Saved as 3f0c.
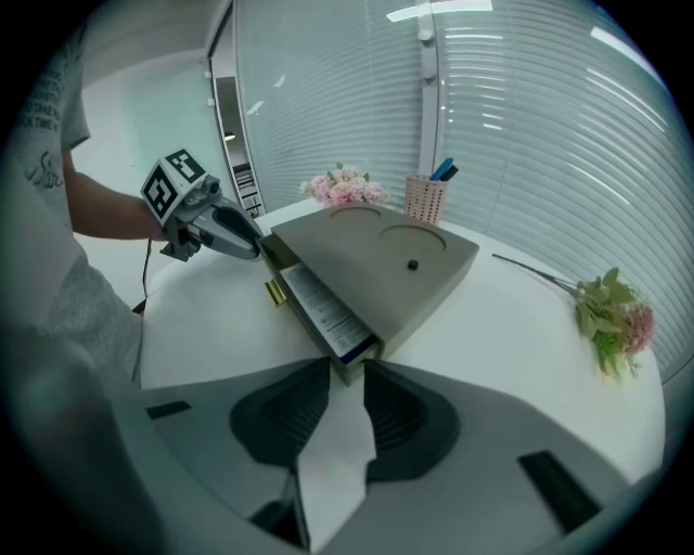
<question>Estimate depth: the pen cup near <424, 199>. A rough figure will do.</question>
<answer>11 in</answer>
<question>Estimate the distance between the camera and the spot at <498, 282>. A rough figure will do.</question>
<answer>7 in</answer>
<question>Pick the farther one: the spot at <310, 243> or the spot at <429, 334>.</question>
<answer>The spot at <310, 243></answer>
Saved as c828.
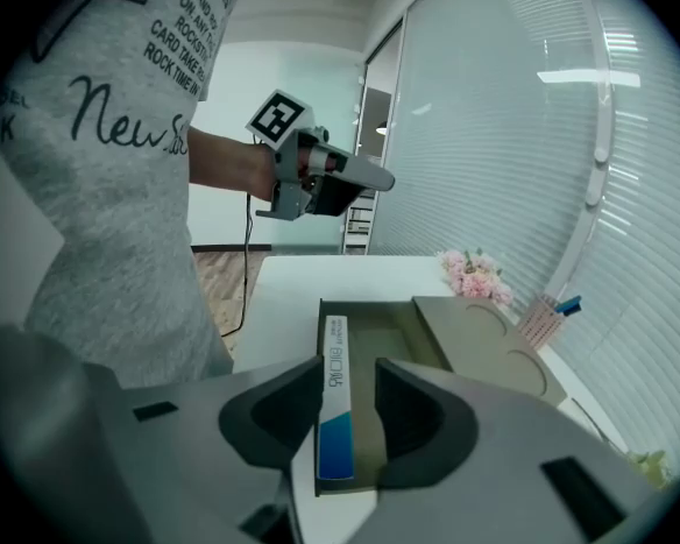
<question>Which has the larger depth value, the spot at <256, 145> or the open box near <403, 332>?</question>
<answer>The open box near <403, 332></answer>
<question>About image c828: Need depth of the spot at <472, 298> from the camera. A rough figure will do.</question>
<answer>11 in</answer>
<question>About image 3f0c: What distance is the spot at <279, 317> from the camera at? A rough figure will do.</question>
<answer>7 in</answer>
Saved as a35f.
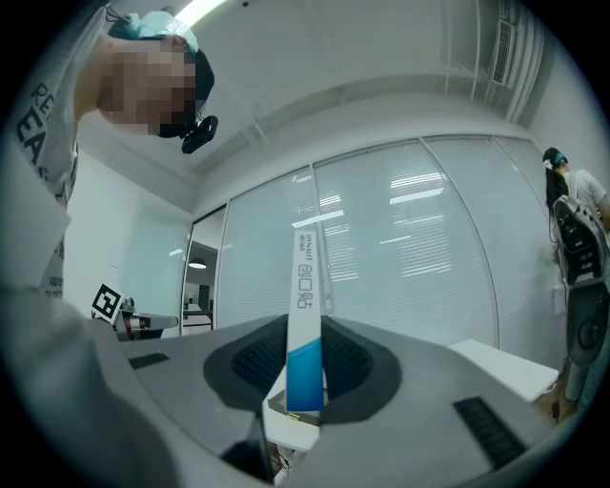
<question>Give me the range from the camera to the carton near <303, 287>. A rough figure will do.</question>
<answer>4 in</answer>
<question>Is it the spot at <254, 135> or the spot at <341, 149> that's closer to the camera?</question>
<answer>The spot at <341, 149></answer>
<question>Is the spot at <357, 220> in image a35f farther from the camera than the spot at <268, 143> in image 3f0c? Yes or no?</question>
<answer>Yes</answer>
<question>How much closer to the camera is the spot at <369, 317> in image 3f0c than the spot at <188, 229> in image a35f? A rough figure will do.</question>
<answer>69 in</answer>
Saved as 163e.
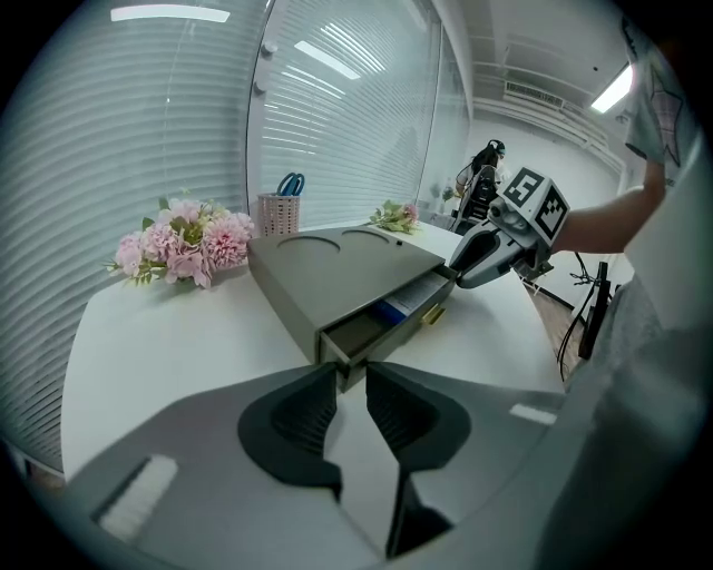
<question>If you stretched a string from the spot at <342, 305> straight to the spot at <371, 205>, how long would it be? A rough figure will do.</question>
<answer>27 in</answer>
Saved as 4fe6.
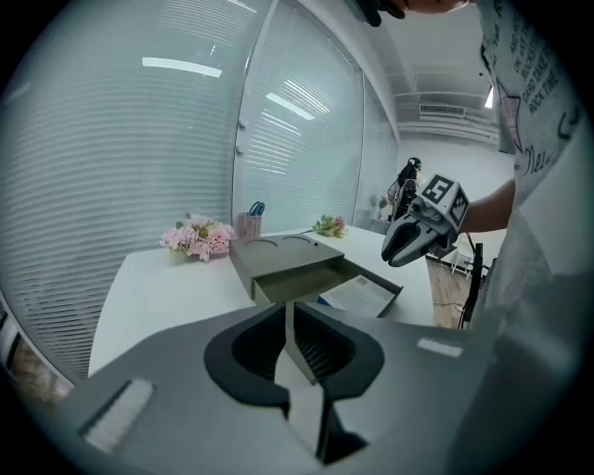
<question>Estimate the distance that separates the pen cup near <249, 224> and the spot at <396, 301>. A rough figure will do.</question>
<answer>18 in</answer>
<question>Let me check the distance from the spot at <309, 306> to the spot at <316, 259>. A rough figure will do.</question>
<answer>8 in</answer>
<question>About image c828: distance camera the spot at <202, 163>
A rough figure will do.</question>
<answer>7 in</answer>
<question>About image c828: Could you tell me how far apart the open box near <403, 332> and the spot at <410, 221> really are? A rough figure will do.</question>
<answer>27 in</answer>
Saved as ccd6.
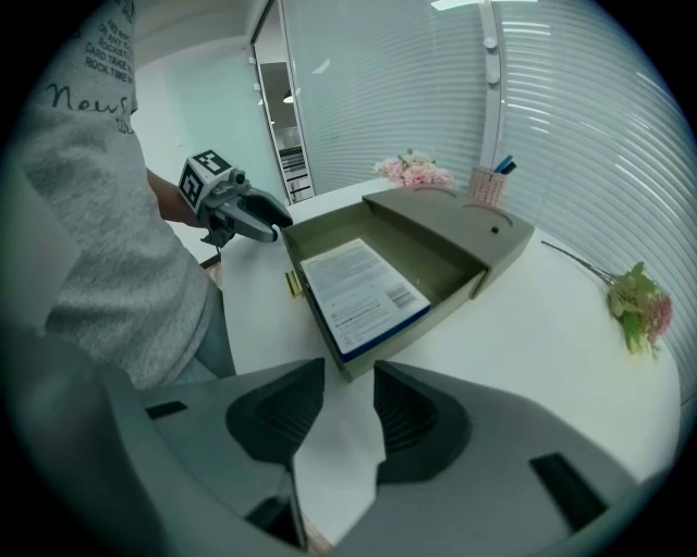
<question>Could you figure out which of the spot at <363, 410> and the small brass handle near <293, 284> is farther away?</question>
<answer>The small brass handle near <293, 284></answer>
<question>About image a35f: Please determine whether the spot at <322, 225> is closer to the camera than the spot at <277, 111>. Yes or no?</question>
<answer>Yes</answer>
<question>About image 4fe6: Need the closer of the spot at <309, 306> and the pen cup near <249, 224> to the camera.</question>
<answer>The spot at <309, 306></answer>
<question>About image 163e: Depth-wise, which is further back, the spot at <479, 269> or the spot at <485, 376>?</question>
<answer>The spot at <479, 269></answer>
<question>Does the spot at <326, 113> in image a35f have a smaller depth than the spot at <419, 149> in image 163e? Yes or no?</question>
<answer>No</answer>
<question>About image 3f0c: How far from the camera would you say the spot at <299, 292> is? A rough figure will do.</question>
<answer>5 in</answer>
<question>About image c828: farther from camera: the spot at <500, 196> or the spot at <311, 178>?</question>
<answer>The spot at <500, 196></answer>
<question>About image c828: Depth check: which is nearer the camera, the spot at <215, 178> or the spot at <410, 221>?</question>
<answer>The spot at <215, 178></answer>
